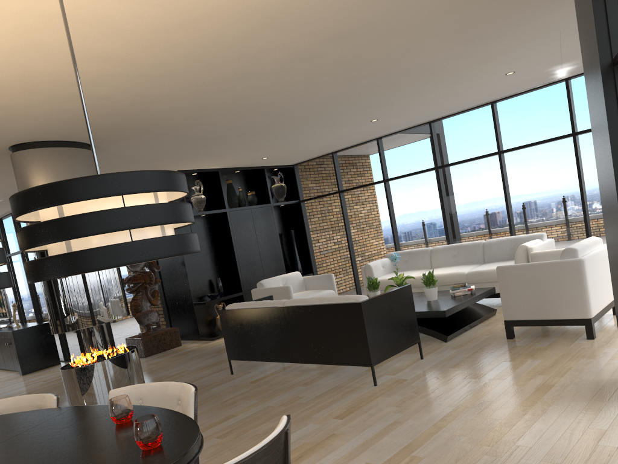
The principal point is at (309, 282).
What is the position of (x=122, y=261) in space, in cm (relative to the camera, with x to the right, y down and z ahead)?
(-52, -6, 150)

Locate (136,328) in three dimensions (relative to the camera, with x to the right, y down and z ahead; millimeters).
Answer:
(-2884, 764, 8887)

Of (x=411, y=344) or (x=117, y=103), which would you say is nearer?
(x=117, y=103)

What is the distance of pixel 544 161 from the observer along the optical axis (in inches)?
282

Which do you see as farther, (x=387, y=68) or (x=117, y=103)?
(x=387, y=68)

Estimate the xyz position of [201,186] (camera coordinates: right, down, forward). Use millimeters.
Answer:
(-1776, -1593, 8784)

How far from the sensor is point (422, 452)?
126 inches

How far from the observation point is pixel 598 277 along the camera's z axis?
5.01 m

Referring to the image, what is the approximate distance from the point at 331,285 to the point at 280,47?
4.64m

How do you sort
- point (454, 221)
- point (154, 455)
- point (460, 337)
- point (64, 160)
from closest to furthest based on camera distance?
point (154, 455)
point (64, 160)
point (460, 337)
point (454, 221)

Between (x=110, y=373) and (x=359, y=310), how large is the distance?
2666 millimetres

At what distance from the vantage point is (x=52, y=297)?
5167 millimetres

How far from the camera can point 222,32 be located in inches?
131

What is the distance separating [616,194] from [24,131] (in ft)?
15.2

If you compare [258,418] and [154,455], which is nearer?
[154,455]

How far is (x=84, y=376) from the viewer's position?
5257mm

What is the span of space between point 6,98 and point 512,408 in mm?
4136

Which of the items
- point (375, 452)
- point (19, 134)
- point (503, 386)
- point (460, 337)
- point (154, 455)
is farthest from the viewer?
point (460, 337)

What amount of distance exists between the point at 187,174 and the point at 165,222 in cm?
740

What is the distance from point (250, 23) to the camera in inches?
129

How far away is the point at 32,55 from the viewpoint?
3155 millimetres

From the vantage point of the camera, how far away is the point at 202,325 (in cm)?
881

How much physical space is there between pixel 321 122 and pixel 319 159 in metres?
3.09
